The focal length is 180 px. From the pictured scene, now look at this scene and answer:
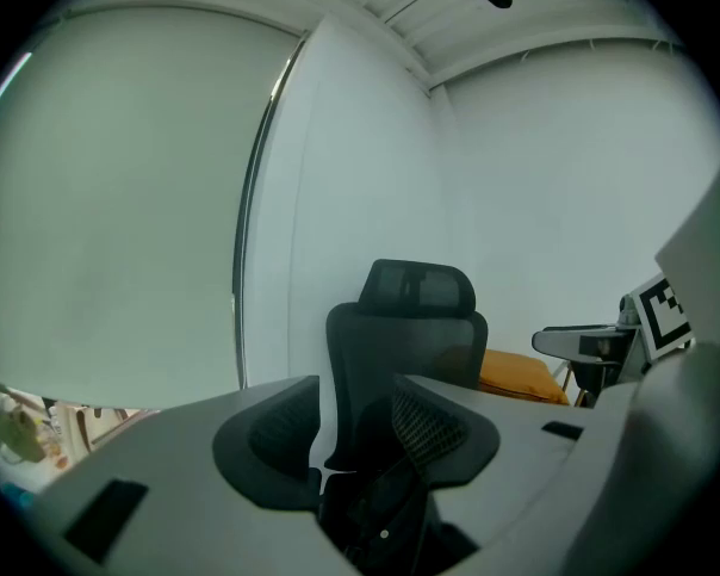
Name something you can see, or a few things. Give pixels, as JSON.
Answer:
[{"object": "bag", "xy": [379, 526]}]

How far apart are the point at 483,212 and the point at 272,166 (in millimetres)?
1226

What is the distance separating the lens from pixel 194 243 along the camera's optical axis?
0.530 meters

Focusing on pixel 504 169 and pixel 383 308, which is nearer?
pixel 383 308

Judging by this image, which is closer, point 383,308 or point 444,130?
point 383,308

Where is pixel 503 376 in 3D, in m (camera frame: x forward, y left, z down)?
(0.528, -0.537, 0.329)

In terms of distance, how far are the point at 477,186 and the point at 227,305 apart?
160.6 cm

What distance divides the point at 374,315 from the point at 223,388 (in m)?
0.719

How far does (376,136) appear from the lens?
2.262ft

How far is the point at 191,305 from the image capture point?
537 mm

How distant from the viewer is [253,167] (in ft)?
2.041

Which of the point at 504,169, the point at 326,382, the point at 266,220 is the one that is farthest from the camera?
the point at 504,169

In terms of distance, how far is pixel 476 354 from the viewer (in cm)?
57.5

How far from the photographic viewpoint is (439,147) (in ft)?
3.804

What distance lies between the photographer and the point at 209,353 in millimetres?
579

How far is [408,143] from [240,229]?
39.05 inches

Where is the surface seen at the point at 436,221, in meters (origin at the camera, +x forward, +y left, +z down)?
(1.044, -0.482, -0.420)

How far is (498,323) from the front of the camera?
950 mm
